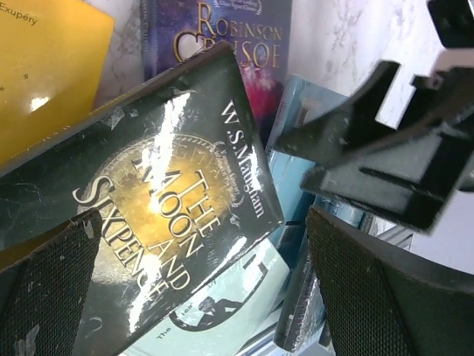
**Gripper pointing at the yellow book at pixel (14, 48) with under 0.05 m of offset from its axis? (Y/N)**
N

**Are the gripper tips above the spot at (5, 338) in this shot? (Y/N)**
Y

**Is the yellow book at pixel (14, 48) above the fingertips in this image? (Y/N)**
Y

